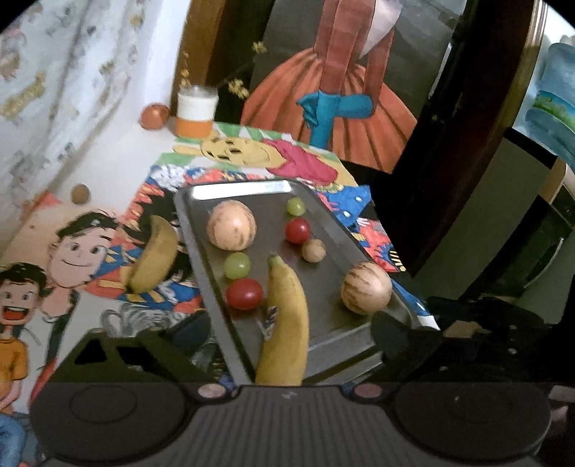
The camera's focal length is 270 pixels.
**Question:** For the spot at pixel (x=244, y=202) and the spot at pixel (x=250, y=165), which is farther from the camera?
**Answer:** spot at pixel (x=250, y=165)

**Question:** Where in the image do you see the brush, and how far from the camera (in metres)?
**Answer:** Not in this picture.

**Question:** Give the range difference of the spot at pixel (x=280, y=144) relative to the long yellow banana at pixel (x=288, y=323). I need it in metres. A rough figure will do. Leave out the unit.
**Answer:** 0.36

**Question:** If I'm looking through this camera, how far away is the dull grey metal tray at pixel (x=341, y=345), in metres? A rough figure will do. Leave out the unit.
**Answer:** 0.23

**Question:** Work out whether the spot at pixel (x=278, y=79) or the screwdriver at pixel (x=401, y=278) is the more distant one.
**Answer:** No screwdriver in view.

